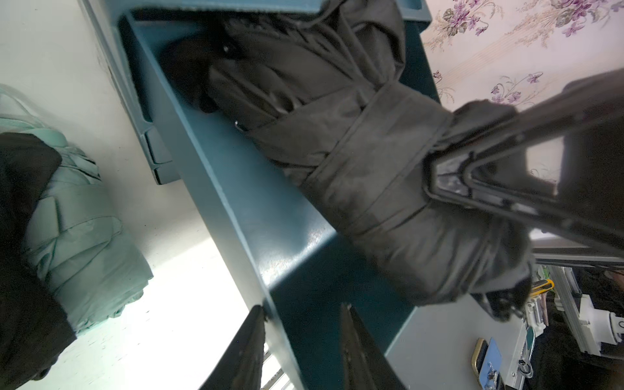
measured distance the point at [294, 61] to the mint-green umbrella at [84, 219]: 20.7 cm
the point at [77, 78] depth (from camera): 22.7 cm
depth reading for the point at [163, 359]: 22.6 cm
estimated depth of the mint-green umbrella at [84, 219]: 17.4 cm
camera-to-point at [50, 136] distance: 18.6 cm
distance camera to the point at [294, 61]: 8.3 cm
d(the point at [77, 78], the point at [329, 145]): 30.1 cm
